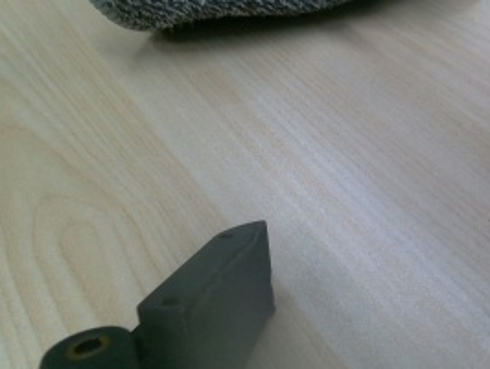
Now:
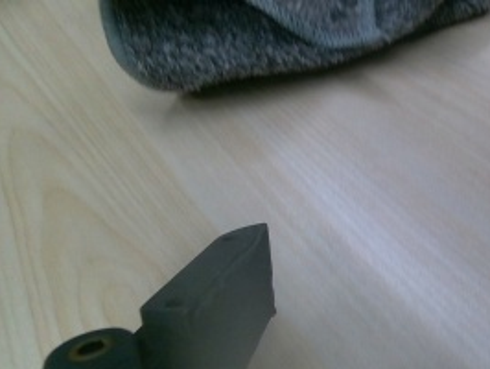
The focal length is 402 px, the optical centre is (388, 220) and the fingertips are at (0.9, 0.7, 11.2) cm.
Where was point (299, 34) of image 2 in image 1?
out of view
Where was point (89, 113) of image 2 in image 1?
[49, 49]
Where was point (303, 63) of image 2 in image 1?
[284, 6]
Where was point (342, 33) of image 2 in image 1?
out of view
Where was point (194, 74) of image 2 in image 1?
[166, 9]
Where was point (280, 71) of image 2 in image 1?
[260, 11]
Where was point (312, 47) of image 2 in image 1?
out of view
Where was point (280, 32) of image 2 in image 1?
out of view
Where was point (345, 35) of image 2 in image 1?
out of view
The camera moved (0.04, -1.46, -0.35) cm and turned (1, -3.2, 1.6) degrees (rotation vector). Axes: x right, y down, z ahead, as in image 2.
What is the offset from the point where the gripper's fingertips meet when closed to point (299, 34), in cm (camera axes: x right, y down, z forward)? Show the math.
In image 1: out of view, so can't triangulate
Depth ≈ 15.0 cm
Right of the camera = (x − centre x) × depth / focal length = (299 − 388) × 15.0 / 402 = -3.3 cm
Down from the camera = (y − centre y) × depth / focal length = (34 − 220) × 15.0 / 402 = -6.9 cm
From the fingertips = (right, down, depth) − fingertips = (-3.3, -6.9, 15.0) − (0.9, 0.7, 11.2) = (-4.2, -7.6, 3.8) cm
Would the fingertips close on that exact spot? no
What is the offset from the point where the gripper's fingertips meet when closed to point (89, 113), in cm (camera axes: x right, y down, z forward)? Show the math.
In image 1: (49, 49)
Lens distortion: small
Without the rotation = (49, 49) rotated by (-1, 3.2, -1.6) degrees = (84, 73)
Disparity in y = 73 − 113 = -40 px
Pixels from centre = 73 − 220 = -147 px
Depth = (focal length × move down − pixels from centre × move ahead) / disparity = (402 × (-1.46) − (-147) × (-0.35)) / (-40) = (-586.92 − 51.45) / (-40) = -638.37 / (-40) = 16.0 cm
Right of the camera ≈ -12.1 cm
Down from the camera ≈ -4.3 cm
From the fingertips = (right, down, depth) − fingertips = (-12.1, -4.3, 16.0) − (0.9, 0.7, 11.2) = (-13.0, -5.0, 4.8) cm
Would the fingertips close on that exact spot? no
